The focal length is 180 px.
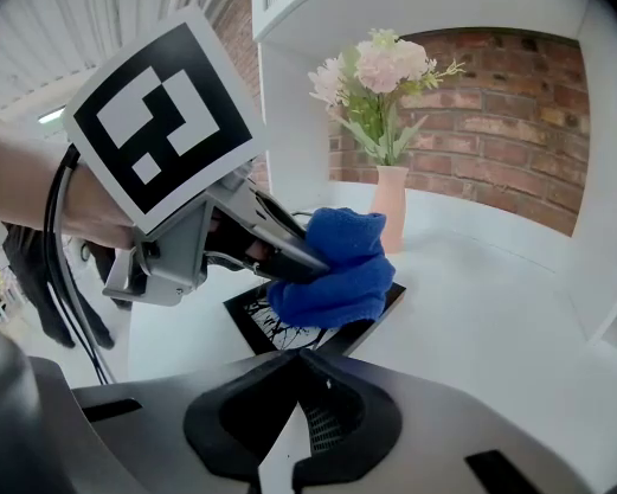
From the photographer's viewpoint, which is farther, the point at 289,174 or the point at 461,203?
the point at 289,174

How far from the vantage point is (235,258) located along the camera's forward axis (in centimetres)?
11.9

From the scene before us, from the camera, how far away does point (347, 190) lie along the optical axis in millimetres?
578

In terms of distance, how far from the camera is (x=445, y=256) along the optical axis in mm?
260

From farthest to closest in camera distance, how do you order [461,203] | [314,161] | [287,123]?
[314,161], [287,123], [461,203]

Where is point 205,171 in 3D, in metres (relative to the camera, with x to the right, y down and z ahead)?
(-0.047, -0.036, 0.073)

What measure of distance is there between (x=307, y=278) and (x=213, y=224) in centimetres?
8.3

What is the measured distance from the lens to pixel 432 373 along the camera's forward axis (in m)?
0.099

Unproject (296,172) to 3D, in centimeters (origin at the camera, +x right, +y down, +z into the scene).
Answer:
(-3.5, -22.9, 53.0)

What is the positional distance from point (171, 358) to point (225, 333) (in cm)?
5.4

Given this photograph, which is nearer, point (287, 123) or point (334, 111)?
point (287, 123)

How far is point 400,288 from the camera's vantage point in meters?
0.178

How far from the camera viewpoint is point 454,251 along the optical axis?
10.82 inches

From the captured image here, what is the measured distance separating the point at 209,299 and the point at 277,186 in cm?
39.6

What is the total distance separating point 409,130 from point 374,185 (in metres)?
0.325

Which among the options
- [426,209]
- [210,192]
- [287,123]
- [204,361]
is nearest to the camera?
[210,192]

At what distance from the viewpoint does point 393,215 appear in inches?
9.81

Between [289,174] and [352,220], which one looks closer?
[352,220]

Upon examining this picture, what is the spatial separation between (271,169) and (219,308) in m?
0.414

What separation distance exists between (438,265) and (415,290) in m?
0.087

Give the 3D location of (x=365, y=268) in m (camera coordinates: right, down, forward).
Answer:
(0.045, 0.017, 0.139)

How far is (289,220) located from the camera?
164 millimetres

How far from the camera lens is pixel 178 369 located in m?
0.104
